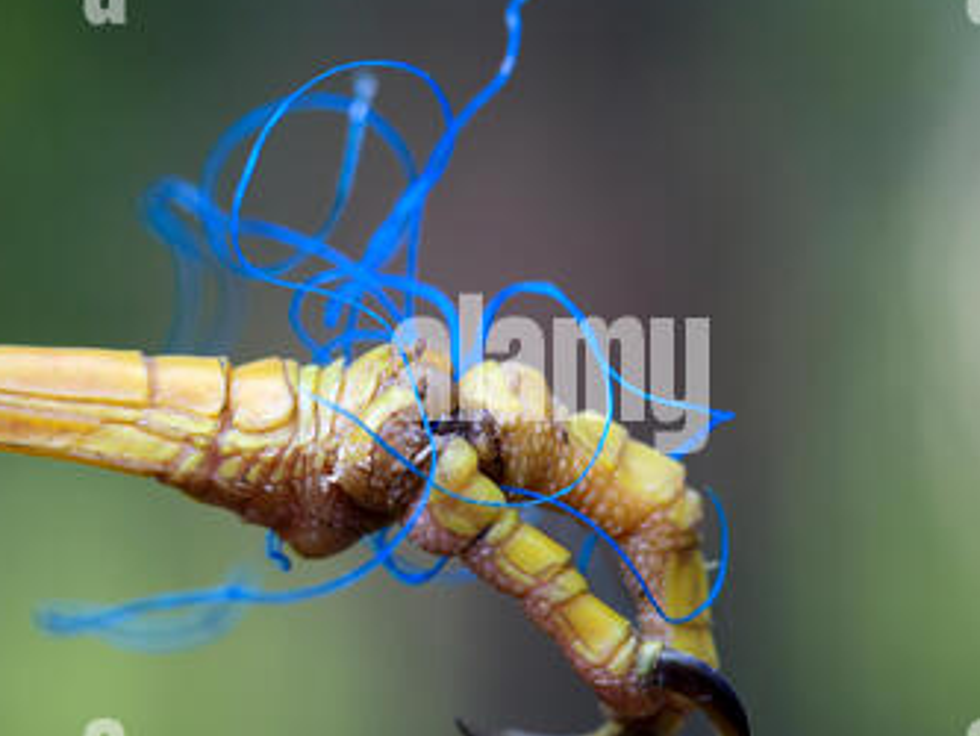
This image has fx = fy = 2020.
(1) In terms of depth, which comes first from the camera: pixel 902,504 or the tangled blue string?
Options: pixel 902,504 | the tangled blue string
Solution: the tangled blue string
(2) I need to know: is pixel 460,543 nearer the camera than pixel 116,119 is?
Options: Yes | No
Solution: Yes
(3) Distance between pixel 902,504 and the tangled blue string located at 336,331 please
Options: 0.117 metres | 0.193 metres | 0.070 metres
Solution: 0.070 metres
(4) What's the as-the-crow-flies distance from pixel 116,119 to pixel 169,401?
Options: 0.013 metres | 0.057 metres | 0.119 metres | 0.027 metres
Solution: 0.057 metres
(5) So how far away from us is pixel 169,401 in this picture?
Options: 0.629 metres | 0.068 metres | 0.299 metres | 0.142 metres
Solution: 0.142 metres
